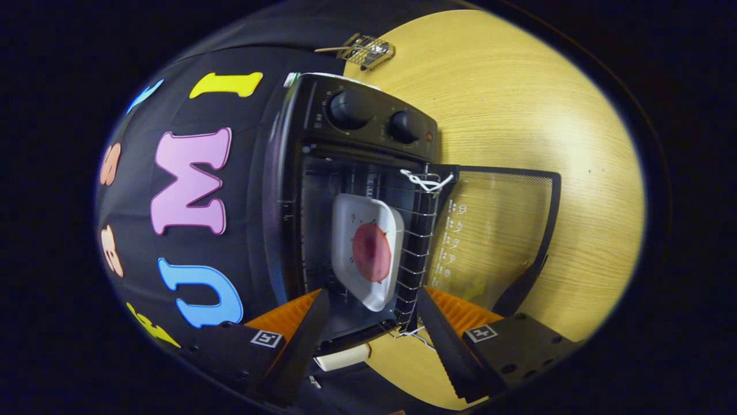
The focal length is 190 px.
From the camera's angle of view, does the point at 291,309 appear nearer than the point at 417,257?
Yes

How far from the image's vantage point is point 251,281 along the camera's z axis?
51.4 cm

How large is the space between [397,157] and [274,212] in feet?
0.42

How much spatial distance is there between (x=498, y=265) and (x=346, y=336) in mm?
212

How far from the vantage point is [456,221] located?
0.21 meters

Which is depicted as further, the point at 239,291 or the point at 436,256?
the point at 239,291

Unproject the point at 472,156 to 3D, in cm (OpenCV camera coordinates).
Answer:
(11.6, -7.9, 19.0)

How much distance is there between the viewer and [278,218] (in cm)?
11.7

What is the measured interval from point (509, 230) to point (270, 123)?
703mm

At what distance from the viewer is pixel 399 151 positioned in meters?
0.17

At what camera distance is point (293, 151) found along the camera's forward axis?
115 millimetres

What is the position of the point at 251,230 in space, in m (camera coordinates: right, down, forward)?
(-0.391, 0.055, 0.512)

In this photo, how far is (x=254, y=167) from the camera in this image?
494 millimetres

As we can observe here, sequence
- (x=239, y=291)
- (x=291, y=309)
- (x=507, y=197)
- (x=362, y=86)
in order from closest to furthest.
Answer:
(x=291, y=309), (x=362, y=86), (x=507, y=197), (x=239, y=291)

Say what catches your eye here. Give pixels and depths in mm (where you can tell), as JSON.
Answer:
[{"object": "black toaster oven", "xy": [357, 190], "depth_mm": 309}, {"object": "pale wood-grain worktop", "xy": [518, 104]}, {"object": "white square plate", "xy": [367, 248], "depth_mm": 232}, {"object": "wire rack", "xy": [418, 253]}]

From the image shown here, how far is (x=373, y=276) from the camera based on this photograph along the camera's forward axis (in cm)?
22.3

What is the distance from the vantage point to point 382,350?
342 mm

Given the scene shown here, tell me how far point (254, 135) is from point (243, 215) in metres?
0.30
